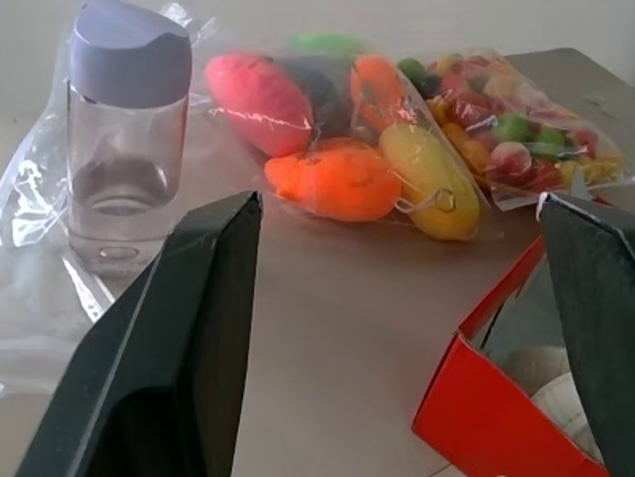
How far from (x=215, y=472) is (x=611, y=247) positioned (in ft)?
0.177

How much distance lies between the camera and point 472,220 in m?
0.436

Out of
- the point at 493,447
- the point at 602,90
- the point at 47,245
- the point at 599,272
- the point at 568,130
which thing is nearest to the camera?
the point at 599,272

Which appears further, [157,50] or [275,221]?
[275,221]

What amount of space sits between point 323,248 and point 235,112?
0.112 meters

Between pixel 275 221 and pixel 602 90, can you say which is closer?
pixel 275 221

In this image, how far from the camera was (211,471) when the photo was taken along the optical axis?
0.072 meters

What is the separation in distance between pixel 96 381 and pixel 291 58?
0.419 meters

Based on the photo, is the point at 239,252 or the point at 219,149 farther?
the point at 219,149

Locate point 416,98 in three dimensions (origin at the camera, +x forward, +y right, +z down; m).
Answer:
(0.481, 0.077, -0.109)

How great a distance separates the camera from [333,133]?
45.3 centimetres

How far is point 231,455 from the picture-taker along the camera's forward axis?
80 mm

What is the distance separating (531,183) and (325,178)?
0.174 metres

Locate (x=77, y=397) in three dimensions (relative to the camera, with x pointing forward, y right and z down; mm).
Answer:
(64, -24, 16)

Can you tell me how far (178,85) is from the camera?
0.328 meters

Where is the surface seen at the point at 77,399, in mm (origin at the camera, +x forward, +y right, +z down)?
(64, -24, 16)

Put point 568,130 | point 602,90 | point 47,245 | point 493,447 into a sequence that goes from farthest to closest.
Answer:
point 602,90 > point 568,130 > point 47,245 > point 493,447

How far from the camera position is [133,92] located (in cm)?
31.6

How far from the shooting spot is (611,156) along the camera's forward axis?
51.9cm

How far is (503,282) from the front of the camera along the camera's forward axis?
31.7 cm

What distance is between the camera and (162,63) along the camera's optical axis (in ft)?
1.029

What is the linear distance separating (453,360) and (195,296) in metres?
0.242
